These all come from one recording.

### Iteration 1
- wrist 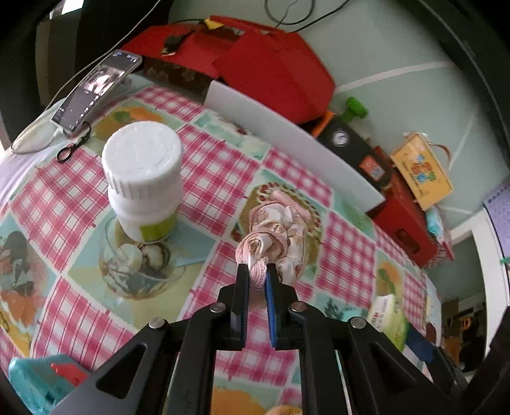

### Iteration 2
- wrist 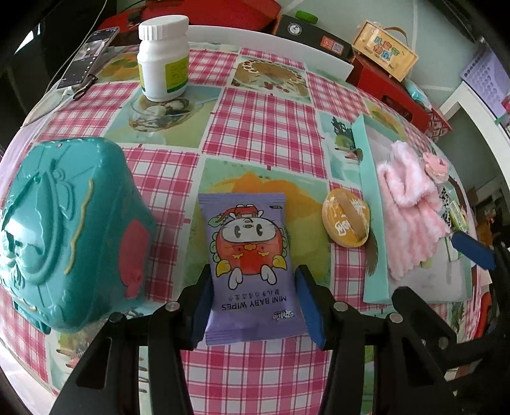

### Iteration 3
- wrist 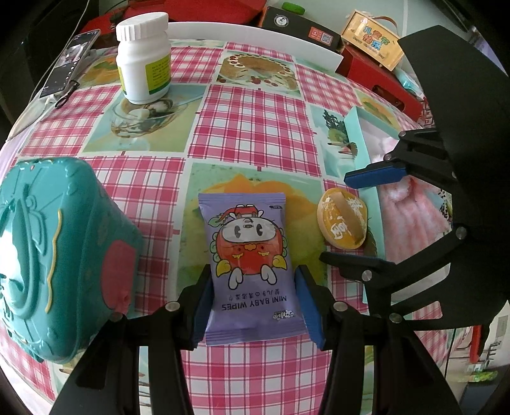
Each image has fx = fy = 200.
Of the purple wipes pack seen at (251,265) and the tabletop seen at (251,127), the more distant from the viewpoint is the tabletop.
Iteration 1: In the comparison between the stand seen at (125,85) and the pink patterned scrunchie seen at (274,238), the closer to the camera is the pink patterned scrunchie.
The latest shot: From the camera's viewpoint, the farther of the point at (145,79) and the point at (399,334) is the point at (145,79).
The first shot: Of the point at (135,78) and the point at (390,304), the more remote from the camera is the point at (135,78).
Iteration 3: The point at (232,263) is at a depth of 11 centimeters.
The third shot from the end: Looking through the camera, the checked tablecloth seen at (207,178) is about 22 centimeters away.
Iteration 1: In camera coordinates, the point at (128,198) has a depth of 9 centimeters.
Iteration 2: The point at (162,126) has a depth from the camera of 17 centimeters.
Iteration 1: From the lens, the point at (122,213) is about 11 centimeters away.
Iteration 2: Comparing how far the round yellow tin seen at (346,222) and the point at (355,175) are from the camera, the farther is the point at (355,175).
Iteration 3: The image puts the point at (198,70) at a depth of 20 centimeters.
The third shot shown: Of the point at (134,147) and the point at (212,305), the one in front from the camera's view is the point at (212,305).
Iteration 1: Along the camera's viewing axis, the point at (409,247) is 43 centimeters out.
